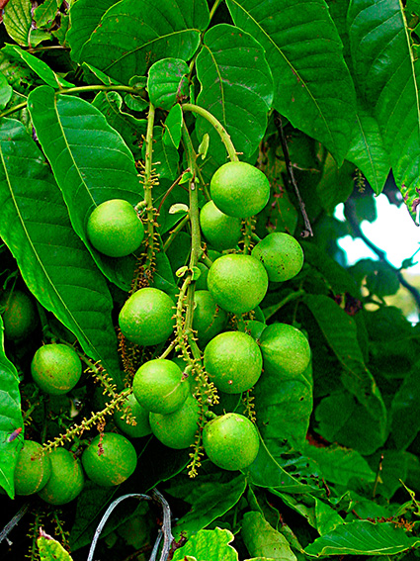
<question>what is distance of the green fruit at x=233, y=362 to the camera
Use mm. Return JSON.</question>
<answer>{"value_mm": 455}</answer>
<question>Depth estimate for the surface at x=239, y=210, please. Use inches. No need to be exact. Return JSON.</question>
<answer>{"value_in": 18}</answer>
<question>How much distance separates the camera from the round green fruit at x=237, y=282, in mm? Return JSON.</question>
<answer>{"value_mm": 457}</answer>
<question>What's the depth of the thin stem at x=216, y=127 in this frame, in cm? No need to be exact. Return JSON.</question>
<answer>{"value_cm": 49}</answer>
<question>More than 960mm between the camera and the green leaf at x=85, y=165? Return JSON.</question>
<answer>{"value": false}</answer>
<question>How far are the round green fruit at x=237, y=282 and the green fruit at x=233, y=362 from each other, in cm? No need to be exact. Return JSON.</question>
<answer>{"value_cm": 4}</answer>
